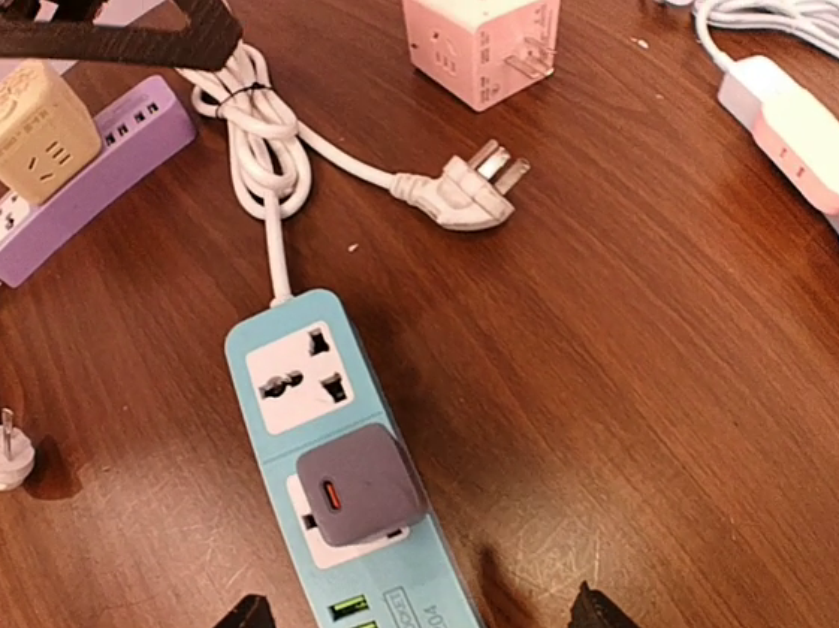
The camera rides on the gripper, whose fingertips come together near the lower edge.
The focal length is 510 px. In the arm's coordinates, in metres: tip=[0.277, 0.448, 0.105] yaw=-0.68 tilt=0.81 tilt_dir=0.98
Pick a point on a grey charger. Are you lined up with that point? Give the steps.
Grey charger: pixel (358, 479)
Where the gripper would land if lowered vertically: (441, 598)
Error right in the image ≈ -0.019 m
Error up in the image ≈ 0.035 m
Image right, in the arm's axes = (cos(yaw), sin(yaw)) = (cos(-0.68), sin(-0.68)) = (0.778, -0.629)
Image up, in the arm's axes = (-sin(yaw), cos(yaw)) = (0.629, 0.778)
Move = error right · image right + error up · image up = -0.019 · (0.778, -0.629) + 0.035 · (0.629, 0.778) = (0.007, 0.039) m
Target = tip + move = (0.277, 0.448) + (0.007, 0.039) = (0.284, 0.487) m
Distance to move = √(0.007² + 0.039²) = 0.040 m
Lined up (within 0.02 m)? 0.040 ≥ 0.02, so no
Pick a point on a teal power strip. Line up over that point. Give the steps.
Teal power strip: pixel (395, 610)
Where the gripper would land if lowered vertically: (441, 598)
Error right in the image ≈ -0.015 m
Error up in the image ≈ -0.003 m
Image right, in the arm's axes = (cos(yaw), sin(yaw)) = (cos(-0.68), sin(-0.68)) = (0.778, -0.629)
Image up, in the arm's axes = (-sin(yaw), cos(yaw)) = (0.629, 0.778)
Move = error right · image right + error up · image up = -0.015 · (0.778, -0.629) + (-0.003) · (0.629, 0.778) = (-0.014, 0.007) m
Target = tip + move = (0.277, 0.448) + (-0.014, 0.007) = (0.263, 0.455) m
Distance to move = √((-0.014)² + 0.007²) = 0.016 m
Lined up before the move (within 0.02 m)? 0.016 < 0.02, so yes
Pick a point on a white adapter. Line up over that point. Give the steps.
White adapter: pixel (485, 48)
Where the gripper would land if lowered vertically: (441, 598)
Error right in the image ≈ 0.032 m
Error up in the image ≈ 0.231 m
Image right, in the arm's axes = (cos(yaw), sin(yaw)) = (cos(-0.68), sin(-0.68)) = (0.778, -0.629)
Image up, in the arm's axes = (-sin(yaw), cos(yaw)) = (0.629, 0.778)
Move = error right · image right + error up · image up = 0.032 · (0.778, -0.629) + 0.231 · (0.629, 0.778) = (0.170, 0.160) m
Target = tip + move = (0.277, 0.448) + (0.170, 0.160) = (0.447, 0.608) m
Distance to move = √(0.170² + 0.160²) = 0.233 m
Lined up before the move (within 0.02 m)? 0.233 ≥ 0.02, so no
